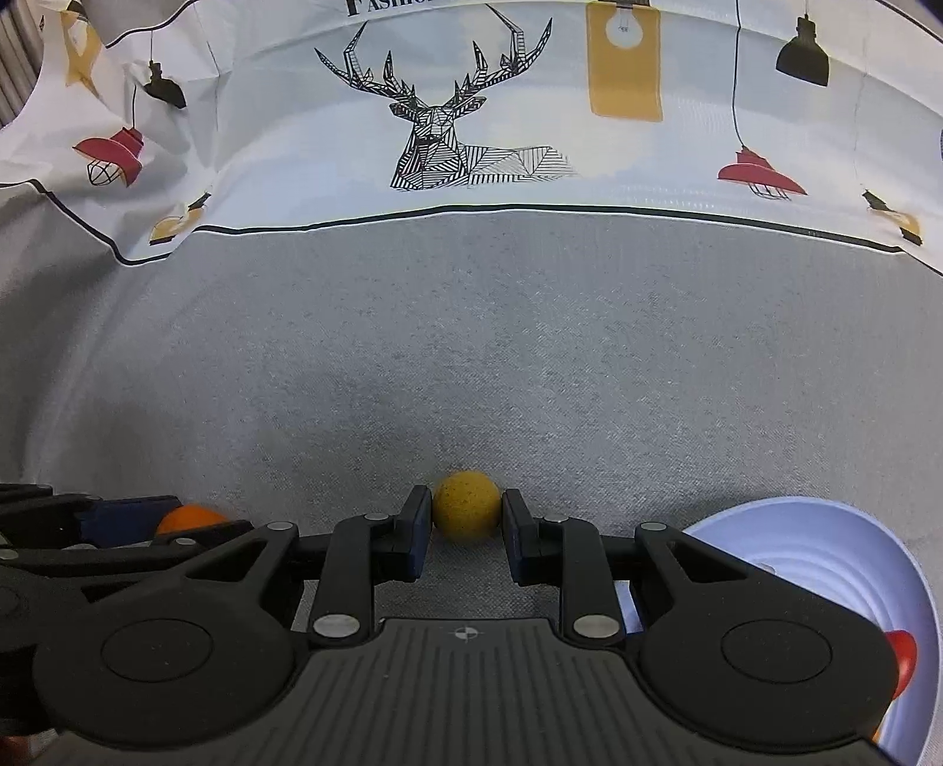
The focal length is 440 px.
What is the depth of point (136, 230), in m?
0.29
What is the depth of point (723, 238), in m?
0.22
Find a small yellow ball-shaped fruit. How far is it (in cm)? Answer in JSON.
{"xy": [465, 511], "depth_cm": 13.5}
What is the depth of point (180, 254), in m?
0.26
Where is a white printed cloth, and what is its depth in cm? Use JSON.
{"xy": [530, 106], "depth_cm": 29.6}
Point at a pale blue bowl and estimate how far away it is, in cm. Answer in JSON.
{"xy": [826, 530], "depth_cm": 12.4}
